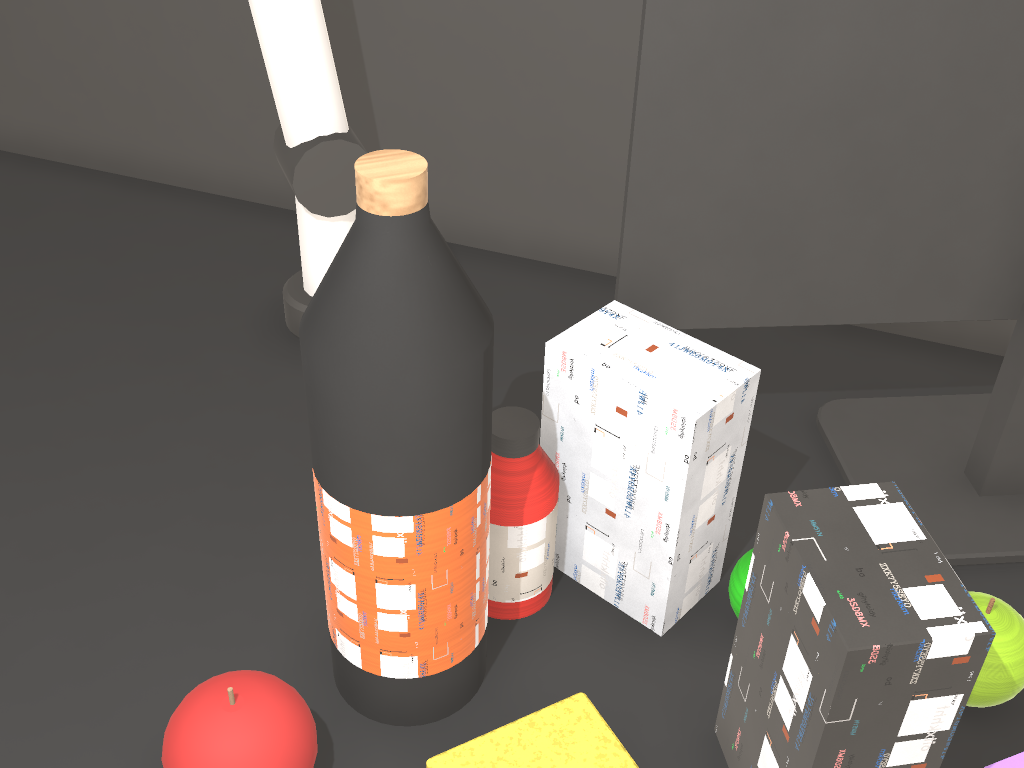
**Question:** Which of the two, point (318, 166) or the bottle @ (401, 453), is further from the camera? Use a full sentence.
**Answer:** In this photo, of point (318, 166) and the bottle @ (401, 453), the more distant one is point (318, 166).

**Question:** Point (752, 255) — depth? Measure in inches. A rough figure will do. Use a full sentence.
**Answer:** The distance from the camera to point (752, 255) is 26 inches.

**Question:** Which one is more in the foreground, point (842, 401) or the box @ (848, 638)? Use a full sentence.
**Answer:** Looking at point (842, 401) and the box @ (848, 638), the camera sits closer to the box @ (848, 638).

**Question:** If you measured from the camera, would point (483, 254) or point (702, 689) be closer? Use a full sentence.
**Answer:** Between point (702, 689) and point (483, 254), the nearer to the camera turns out to be point (702, 689).

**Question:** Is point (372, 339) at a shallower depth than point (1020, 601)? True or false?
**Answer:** true

